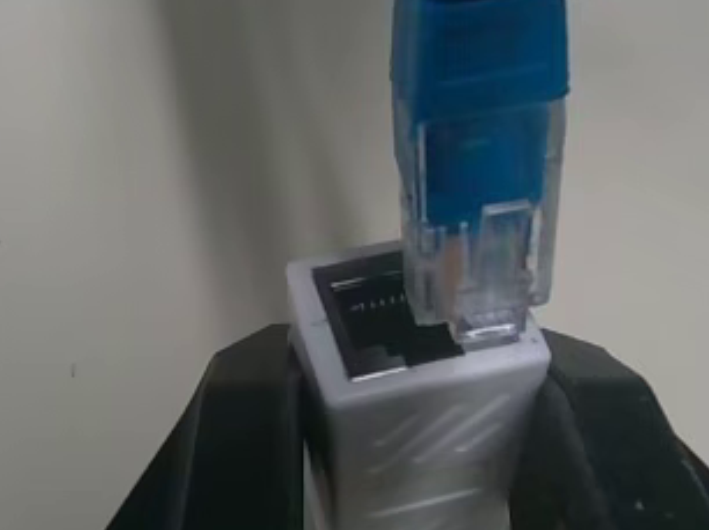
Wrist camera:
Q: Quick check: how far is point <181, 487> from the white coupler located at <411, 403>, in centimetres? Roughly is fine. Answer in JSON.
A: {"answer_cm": 2}
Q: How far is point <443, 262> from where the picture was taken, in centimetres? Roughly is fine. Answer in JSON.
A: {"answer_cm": 8}
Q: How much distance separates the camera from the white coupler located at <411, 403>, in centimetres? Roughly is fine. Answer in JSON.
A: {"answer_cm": 8}
